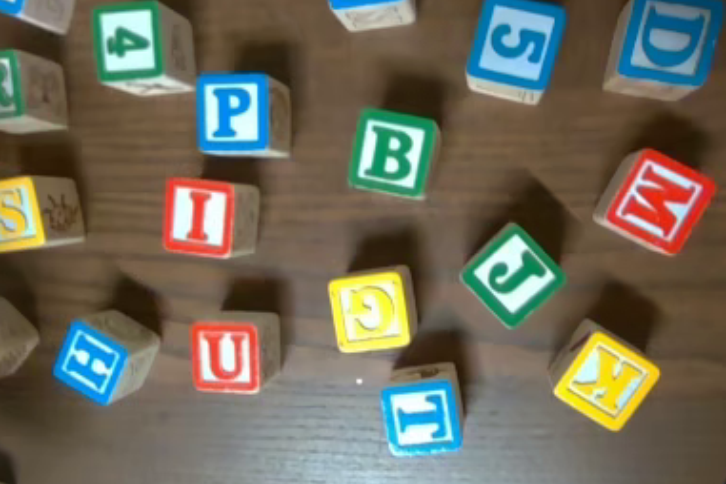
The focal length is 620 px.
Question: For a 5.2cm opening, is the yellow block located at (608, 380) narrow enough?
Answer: Yes.

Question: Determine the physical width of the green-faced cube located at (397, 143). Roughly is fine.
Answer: Around 3cm.

